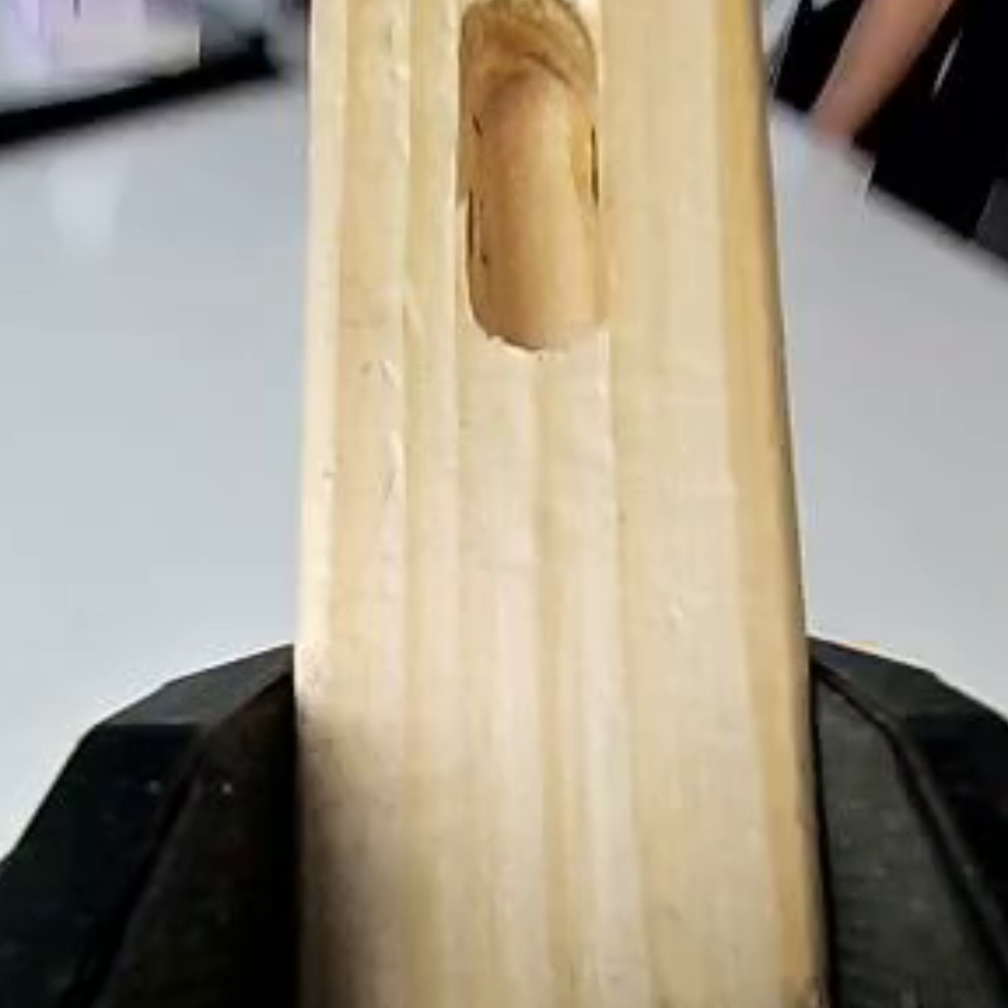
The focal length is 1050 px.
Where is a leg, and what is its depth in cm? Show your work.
Location: (547, 565)
Edge pixels: (302, 528), (792, 528)
Apparent span = 792 − 302 = 490 px
Real span ≈ 4.0 cm
Distance = focal length × real span / apparent span = 1050 × 4.0 / 490 = 8.6 cm
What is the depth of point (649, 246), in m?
0.091
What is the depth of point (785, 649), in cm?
8.3
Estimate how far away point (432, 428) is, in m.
0.089
